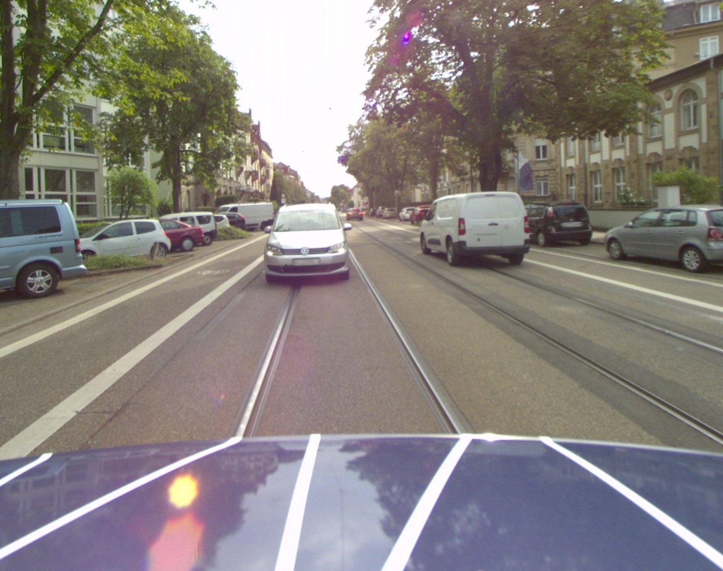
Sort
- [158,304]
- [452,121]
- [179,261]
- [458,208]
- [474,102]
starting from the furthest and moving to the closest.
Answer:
[452,121] > [474,102] > [179,261] > [458,208] > [158,304]

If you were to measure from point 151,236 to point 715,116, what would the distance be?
85.1 ft

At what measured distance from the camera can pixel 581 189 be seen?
34.0 metres

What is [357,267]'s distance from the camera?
12.5 meters

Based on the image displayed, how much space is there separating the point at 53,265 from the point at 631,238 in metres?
13.5

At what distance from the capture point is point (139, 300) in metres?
8.63

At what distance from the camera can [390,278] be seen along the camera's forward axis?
10424 millimetres

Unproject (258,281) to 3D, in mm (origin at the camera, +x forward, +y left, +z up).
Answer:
(10529, 2485, 97)

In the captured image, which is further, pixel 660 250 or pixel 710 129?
pixel 710 129

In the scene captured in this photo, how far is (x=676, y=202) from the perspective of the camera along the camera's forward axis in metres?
17.4

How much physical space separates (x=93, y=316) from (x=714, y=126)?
27.3 metres

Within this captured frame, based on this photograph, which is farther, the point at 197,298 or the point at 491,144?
the point at 491,144

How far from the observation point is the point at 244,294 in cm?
905

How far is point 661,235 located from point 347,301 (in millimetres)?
7932

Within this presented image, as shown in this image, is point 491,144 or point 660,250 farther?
point 491,144

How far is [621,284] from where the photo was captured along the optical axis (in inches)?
380

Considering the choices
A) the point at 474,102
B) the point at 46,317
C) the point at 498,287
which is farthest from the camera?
the point at 474,102

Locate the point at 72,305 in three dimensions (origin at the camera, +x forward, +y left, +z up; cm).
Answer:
(822, 557, -39)

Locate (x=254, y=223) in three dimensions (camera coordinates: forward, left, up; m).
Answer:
(34.05, 8.56, 4.80)

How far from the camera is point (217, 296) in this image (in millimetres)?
8844

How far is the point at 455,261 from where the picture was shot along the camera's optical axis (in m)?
11.2

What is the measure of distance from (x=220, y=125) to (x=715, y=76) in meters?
25.3

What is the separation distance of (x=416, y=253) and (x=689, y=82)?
19148 mm
